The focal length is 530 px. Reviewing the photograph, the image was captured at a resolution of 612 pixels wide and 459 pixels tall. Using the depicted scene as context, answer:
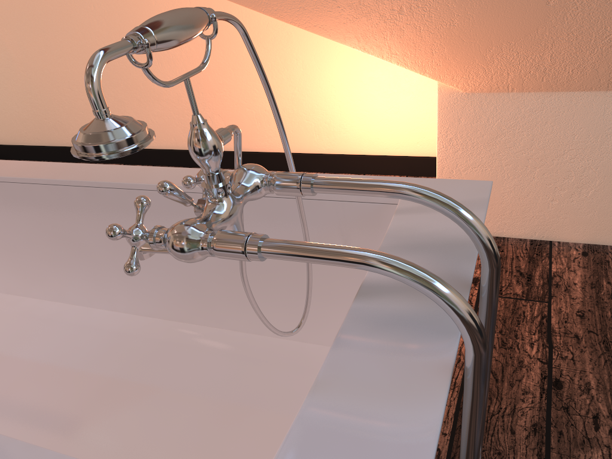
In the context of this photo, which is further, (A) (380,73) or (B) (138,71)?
(B) (138,71)

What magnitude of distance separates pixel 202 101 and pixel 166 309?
1719 mm

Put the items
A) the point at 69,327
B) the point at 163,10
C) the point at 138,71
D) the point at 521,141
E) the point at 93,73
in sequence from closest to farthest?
1. the point at 93,73
2. the point at 69,327
3. the point at 521,141
4. the point at 163,10
5. the point at 138,71

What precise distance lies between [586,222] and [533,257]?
0.71ft

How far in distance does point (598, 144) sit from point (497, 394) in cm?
88

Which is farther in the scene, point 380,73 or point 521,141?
point 380,73

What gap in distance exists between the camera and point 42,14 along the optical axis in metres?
2.78

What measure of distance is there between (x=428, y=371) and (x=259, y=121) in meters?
2.30

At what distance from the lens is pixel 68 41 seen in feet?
9.28

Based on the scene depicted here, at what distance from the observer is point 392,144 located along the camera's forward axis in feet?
8.28

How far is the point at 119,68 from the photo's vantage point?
282cm

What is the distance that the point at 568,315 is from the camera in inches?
63.0

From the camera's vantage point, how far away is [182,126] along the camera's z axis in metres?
2.89

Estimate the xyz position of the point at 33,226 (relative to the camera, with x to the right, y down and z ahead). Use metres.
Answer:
(-0.69, -0.06, 1.34)

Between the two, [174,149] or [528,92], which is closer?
[528,92]

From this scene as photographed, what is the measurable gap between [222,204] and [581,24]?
1219 mm

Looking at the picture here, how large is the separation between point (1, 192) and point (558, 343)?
5.05ft

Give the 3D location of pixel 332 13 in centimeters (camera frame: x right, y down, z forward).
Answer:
(8, -68, 151)

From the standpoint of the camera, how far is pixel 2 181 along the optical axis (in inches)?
50.4

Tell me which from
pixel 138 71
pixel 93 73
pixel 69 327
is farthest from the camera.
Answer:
pixel 138 71

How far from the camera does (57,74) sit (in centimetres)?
298

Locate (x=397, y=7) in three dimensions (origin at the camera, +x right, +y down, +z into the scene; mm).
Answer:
(248, -661, 1438)

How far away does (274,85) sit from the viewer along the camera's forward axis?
2.56 meters
